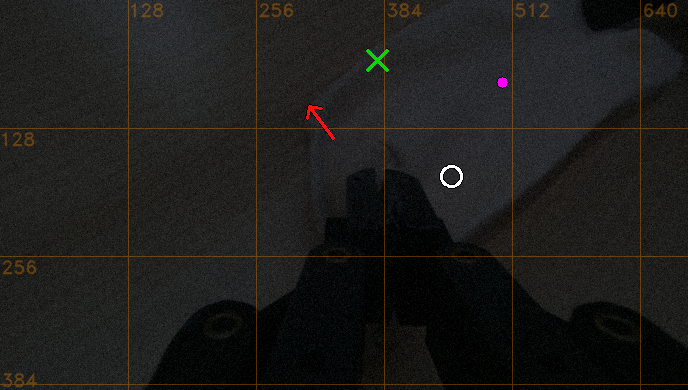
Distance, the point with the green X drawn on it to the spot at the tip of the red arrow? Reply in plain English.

Measured in 3D, the distance from the point with the green X drawn on it to the spot at the tip of the red arrow is 30mm.

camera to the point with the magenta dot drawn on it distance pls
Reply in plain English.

The depth of the point with the magenta dot drawn on it is 147mm.

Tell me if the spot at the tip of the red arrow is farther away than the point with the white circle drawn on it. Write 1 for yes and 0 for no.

1

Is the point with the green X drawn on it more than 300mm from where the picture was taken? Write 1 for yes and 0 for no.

0

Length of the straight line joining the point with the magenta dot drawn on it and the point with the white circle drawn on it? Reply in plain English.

In the real scene, the point with the magenta dot drawn on it and the point with the white circle drawn on it are separated by 62mm, point to point.

